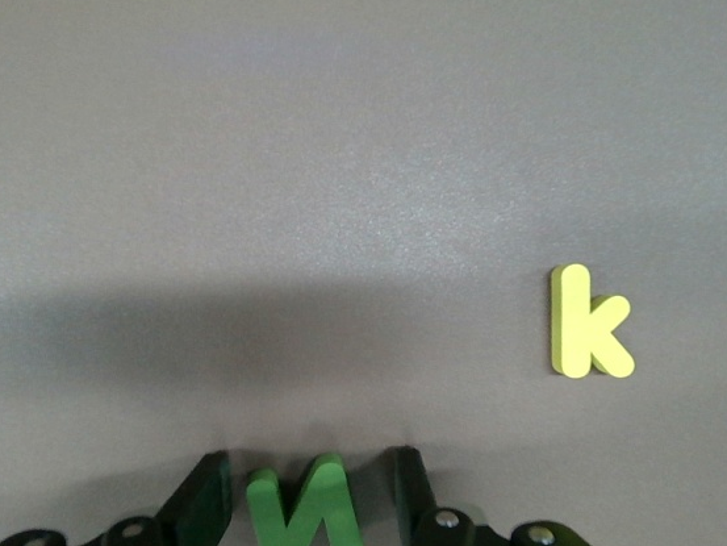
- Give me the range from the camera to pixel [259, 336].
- approx. 150mm
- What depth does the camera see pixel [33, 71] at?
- approx. 145mm
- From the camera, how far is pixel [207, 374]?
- approx. 148mm
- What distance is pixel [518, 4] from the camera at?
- approx. 156mm
